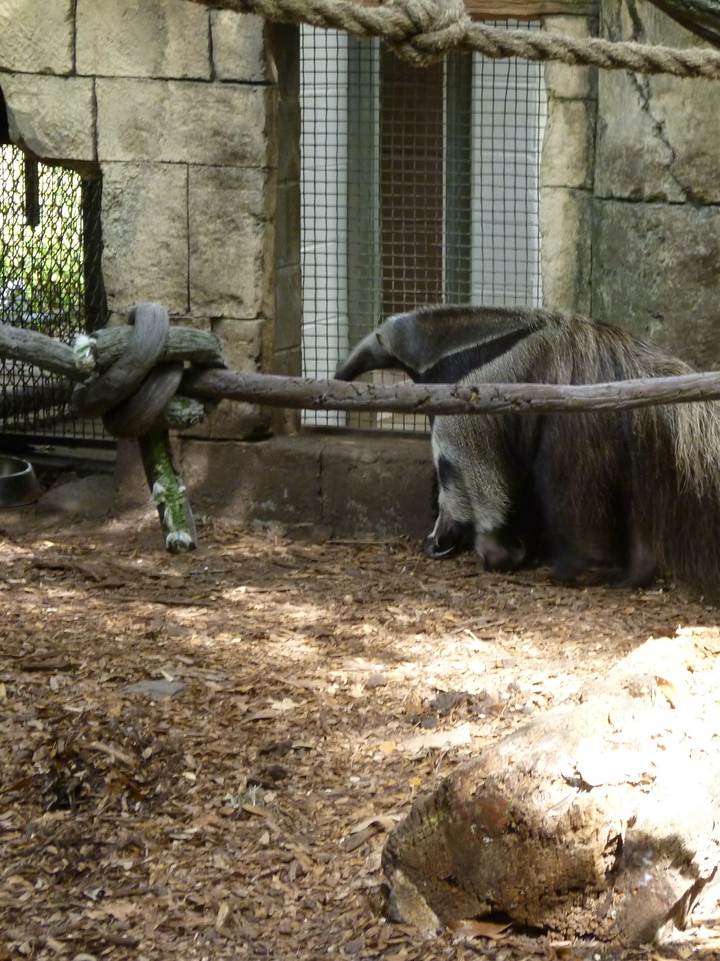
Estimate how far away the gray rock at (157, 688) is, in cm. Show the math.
Endpoints: (121, 690), (185, 687)
Real size: about 11.5 cm
Size in pixels = sqrt((185 - 121)^2 + (690 - 687)^2) = 64 px
Focal length: about 3360 px
Distance = focal length * real size / size in pixels = 3360 * 11.5 / 64 = 603.8 cm
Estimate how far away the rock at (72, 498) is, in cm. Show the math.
Endpoints: (38, 499), (115, 499)
Real size: about 17.4 cm
Size in pixels = 115 - 38 = 77 px
Distance = focal length * real size / size in pixels = 3360 * 17.4 / 77 = 759.3 cm
